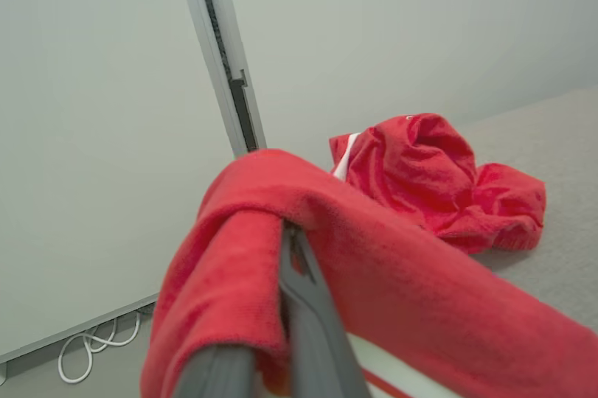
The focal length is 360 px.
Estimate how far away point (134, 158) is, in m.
0.71
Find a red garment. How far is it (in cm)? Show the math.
Pixel: (477, 204)
Opposite edges: (363, 132), (540, 235)
Span in the image = √((540 − 363)² + (235 − 132)²) = 205 px
True span ≈ 16.1 cm
Distance from the camera = focal length × true span / span in the image = 360 × 16.1 / 205 = 28.3 cm
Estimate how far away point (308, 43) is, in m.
0.72
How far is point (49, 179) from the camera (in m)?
0.67
